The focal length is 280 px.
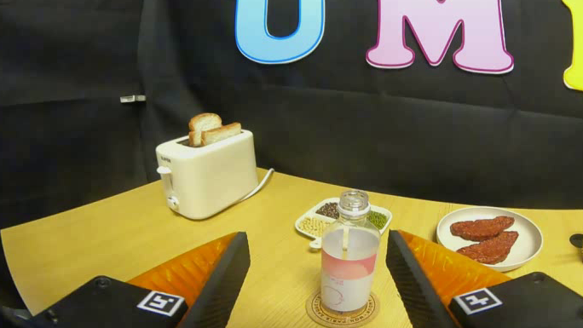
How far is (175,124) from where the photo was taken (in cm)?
104.5

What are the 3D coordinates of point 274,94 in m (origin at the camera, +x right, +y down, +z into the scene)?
(-0.048, -0.216, 0.748)

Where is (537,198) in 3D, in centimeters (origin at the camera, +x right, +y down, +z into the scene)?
(60.7, 13.5, 50.0)

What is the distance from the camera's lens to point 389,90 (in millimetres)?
593

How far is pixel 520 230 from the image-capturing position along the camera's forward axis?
383mm

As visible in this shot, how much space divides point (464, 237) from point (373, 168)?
0.322m

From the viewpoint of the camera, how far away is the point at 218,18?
76.0 cm

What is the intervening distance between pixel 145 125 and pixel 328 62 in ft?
2.809

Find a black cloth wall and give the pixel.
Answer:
(52, 60)

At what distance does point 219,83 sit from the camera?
0.837 m

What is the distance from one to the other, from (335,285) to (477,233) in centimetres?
31.8

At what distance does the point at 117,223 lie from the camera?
0.512 m

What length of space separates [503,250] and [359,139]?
449 millimetres

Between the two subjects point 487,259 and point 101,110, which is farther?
point 101,110

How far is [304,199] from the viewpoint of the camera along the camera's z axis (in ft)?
1.966

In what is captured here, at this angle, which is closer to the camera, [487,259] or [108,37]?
[487,259]

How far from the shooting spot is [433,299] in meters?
0.080

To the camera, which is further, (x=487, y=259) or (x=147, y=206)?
(x=147, y=206)

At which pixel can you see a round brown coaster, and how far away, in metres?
[343,321], 0.276 metres

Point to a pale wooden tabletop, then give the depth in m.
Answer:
(112,238), 0.455 m
